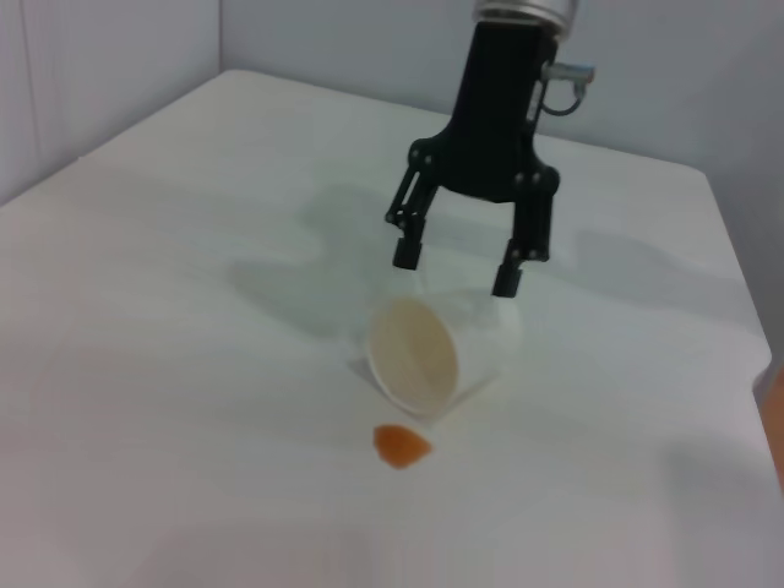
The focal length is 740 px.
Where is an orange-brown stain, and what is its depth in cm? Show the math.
Location: (401, 445)
Opposite edges: (374, 429), (420, 460)
Apparent span = √((420 − 374)² + (460 − 429)²) = 55 px
True span ≈ 3.2 cm
Depth = focal length × true span / apparent span = 740 × 3.2 / 55 = 43.1 cm
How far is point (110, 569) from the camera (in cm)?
32.9
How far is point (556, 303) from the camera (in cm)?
58.1
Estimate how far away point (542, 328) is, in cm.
54.6
